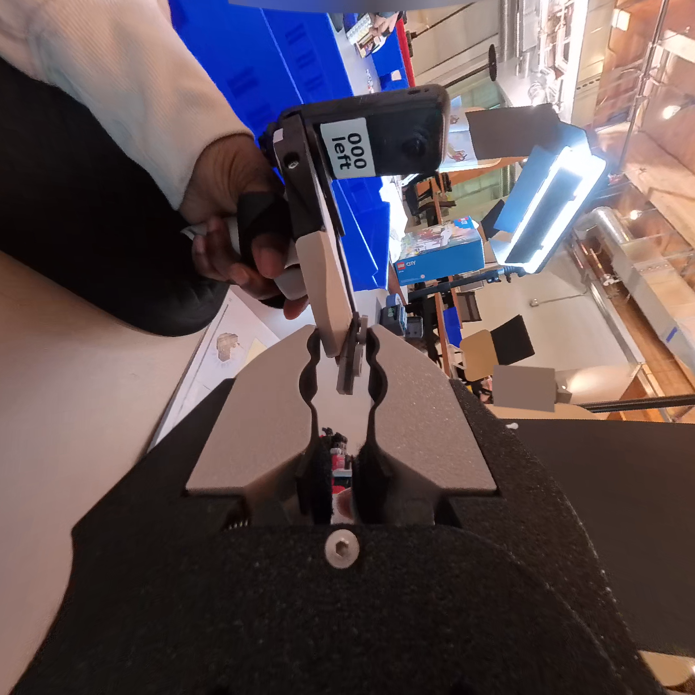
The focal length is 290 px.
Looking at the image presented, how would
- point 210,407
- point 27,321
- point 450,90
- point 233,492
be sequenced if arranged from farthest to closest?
point 450,90 → point 27,321 → point 210,407 → point 233,492

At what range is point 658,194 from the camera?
325.5 cm

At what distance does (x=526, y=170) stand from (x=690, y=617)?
38.71 inches

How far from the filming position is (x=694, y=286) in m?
3.014

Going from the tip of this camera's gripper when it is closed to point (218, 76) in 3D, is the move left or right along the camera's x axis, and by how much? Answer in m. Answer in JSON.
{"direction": "left", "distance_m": 0.096}

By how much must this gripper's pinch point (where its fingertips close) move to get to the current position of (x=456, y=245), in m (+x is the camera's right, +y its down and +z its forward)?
(0.280, -0.252, 0.598)

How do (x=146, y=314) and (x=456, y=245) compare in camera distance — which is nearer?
(x=146, y=314)

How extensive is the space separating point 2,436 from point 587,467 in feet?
2.109

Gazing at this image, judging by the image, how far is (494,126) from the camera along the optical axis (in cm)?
106.3

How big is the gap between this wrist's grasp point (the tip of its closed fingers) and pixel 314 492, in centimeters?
20.7

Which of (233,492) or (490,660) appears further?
(233,492)

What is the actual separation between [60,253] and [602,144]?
588.4 centimetres

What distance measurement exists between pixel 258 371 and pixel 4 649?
0.517 ft

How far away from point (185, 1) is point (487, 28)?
721.9cm

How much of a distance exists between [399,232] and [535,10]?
681.8 centimetres

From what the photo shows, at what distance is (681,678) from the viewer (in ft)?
1.100

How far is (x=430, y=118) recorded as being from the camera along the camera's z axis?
0.554ft

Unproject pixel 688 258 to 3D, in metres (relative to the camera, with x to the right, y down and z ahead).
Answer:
(3.593, -0.937, 3.074)

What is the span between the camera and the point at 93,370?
0.526 ft

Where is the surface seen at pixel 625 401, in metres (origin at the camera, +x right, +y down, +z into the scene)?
(1.265, 0.244, 1.326)

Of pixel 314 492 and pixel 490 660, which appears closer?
pixel 490 660

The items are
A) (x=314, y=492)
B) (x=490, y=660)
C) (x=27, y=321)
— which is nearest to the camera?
(x=490, y=660)

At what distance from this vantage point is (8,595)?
0.120m

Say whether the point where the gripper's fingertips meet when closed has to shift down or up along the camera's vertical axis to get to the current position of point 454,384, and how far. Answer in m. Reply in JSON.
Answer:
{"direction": "down", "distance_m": 0.020}

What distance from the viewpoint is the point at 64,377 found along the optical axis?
0.487 feet

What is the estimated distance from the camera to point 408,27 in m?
4.703

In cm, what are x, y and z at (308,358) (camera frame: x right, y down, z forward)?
(-1.4, 0.4, 10.4)
